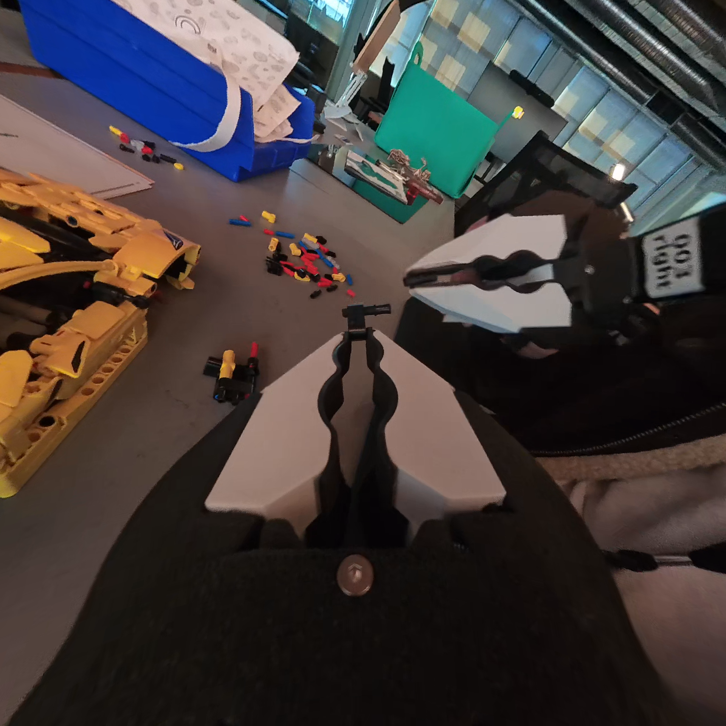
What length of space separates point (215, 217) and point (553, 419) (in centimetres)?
40.4

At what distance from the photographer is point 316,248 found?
0.388 meters

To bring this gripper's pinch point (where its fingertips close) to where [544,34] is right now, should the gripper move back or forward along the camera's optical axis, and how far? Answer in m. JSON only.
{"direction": "forward", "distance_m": 4.633}

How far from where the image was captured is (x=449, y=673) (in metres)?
0.040

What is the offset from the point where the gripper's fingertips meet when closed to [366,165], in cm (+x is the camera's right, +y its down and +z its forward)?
(0.9, -52.5, 67.9)

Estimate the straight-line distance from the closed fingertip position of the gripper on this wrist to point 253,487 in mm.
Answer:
98

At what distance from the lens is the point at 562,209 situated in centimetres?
17.3

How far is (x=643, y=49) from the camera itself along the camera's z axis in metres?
3.904

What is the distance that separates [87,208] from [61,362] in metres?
0.130

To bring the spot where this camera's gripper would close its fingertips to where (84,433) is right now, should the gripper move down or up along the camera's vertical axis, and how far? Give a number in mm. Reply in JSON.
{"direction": "down", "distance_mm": 49}

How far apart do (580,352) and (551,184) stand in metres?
1.065

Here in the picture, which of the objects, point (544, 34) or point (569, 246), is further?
point (544, 34)

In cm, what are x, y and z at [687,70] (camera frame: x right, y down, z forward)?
(404.9, -364.8, 380.4)

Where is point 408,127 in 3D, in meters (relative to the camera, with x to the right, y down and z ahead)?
(0.164, -0.853, 1.104)

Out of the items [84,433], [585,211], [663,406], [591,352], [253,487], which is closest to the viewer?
[253,487]

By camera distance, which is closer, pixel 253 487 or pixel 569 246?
pixel 253 487

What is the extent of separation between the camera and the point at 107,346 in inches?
6.21

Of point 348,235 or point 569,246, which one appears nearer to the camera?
point 569,246

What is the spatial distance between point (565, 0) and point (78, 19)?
658.4 cm

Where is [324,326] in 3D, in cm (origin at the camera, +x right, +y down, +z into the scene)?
(-3.7, -3.5, 29.6)

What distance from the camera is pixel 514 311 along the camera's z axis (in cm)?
16.2

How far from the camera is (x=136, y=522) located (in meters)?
0.061

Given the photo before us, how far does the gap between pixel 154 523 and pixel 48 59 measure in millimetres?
596

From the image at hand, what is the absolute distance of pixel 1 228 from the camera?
0.412 ft

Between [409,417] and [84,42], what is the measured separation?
55.6 centimetres

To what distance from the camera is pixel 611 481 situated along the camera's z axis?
257mm

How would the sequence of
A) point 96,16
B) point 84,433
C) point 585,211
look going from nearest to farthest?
point 84,433
point 585,211
point 96,16
